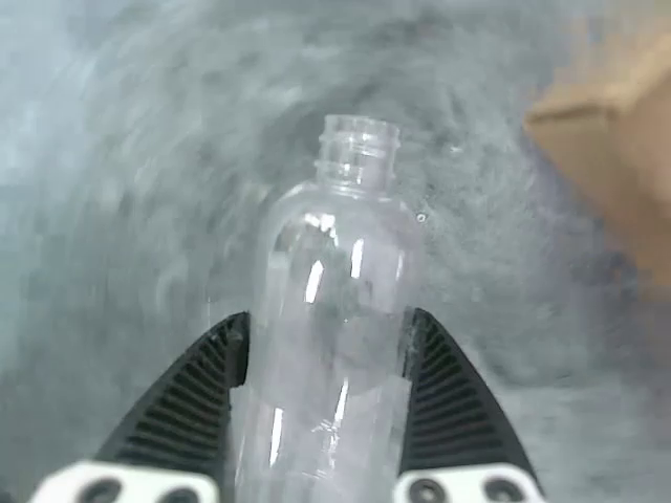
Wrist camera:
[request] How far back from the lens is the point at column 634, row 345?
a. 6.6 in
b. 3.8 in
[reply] a. 6.6 in
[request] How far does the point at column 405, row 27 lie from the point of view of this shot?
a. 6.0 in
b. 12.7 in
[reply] a. 6.0 in
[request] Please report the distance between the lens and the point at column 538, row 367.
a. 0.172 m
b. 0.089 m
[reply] a. 0.172 m
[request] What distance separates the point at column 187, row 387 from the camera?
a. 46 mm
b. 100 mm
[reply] b. 100 mm
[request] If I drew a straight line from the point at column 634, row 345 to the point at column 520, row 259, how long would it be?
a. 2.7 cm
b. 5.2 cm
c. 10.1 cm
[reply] b. 5.2 cm
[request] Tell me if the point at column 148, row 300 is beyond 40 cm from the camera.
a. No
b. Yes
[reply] a. No
